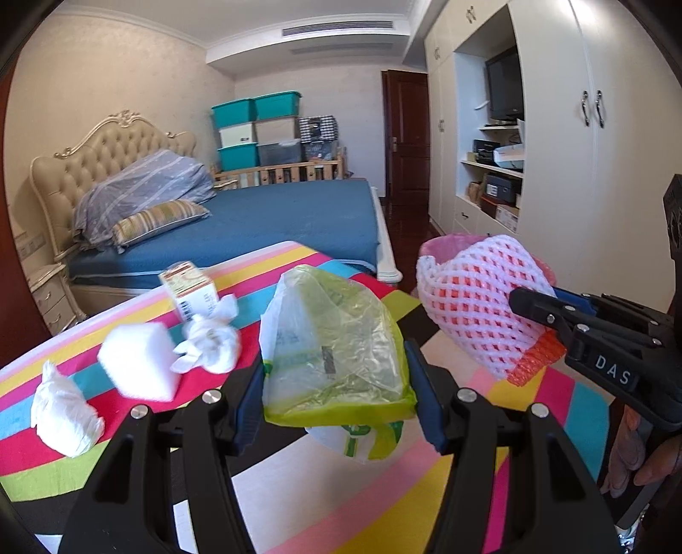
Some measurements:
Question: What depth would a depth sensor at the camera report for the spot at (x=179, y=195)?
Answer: 160.5 cm

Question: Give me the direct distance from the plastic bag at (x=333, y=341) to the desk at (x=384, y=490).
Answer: 11.8 cm

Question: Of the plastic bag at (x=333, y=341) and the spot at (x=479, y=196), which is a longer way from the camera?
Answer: the spot at (x=479, y=196)

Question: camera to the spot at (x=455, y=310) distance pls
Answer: 15.7 cm

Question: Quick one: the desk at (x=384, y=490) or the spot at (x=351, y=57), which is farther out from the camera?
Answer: the spot at (x=351, y=57)

